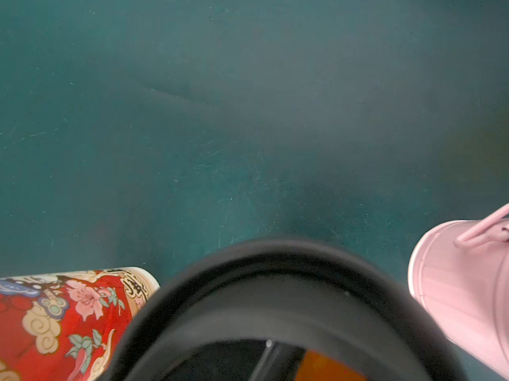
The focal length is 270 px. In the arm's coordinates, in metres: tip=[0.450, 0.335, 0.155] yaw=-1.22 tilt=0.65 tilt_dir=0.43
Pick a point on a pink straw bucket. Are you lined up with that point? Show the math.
Pink straw bucket: pixel (474, 261)
Where the gripper would land if lowered straight down: (280, 294)
Error right in the picture: about 0.111 m
Error up in the picture: about 0.029 m
Picture right, in the arm's axes = (cos(yaw), sin(yaw)) = (cos(-1.22), sin(-1.22)) = (0.344, -0.939)
Picture up, in the arm's axes = (-sin(yaw), cos(yaw)) = (0.939, 0.344)
Move = error right * picture right + error up * picture up = 0.111 * (0.344, -0.939) + 0.029 * (0.939, 0.344) = (0.065, -0.094) m
Target = tip + move = (0.450, 0.335) + (0.065, -0.094) = (0.515, 0.241) m
Distance to move = sqrt(0.065^2 + (-0.094)^2) = 0.114 m
Lined up (within 0.02 m)? 0.114 >= 0.02, so no
